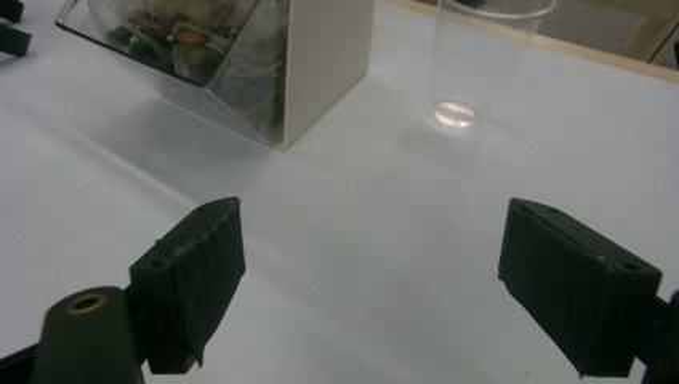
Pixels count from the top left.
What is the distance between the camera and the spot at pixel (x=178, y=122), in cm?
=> It's 26.9 cm away.
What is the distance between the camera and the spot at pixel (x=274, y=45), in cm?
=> It's 20.5 cm away.
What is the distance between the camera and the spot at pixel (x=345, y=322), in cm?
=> It's 17.5 cm away.
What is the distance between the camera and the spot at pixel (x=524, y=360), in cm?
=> It's 16.6 cm away.
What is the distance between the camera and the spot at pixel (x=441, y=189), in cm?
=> It's 23.1 cm away.
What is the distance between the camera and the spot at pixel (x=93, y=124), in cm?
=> It's 26.6 cm away.
